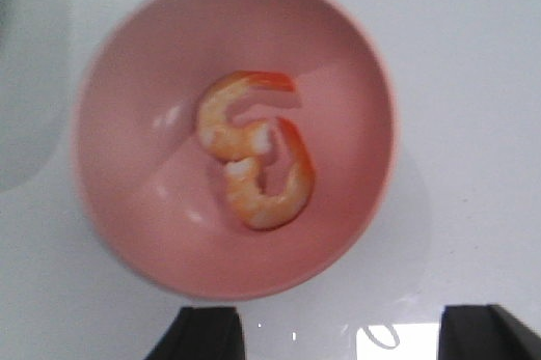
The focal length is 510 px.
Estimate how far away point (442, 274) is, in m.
0.275
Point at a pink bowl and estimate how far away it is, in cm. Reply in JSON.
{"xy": [151, 187], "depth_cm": 24.6}
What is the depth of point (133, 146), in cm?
24.0
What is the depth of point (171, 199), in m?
0.252
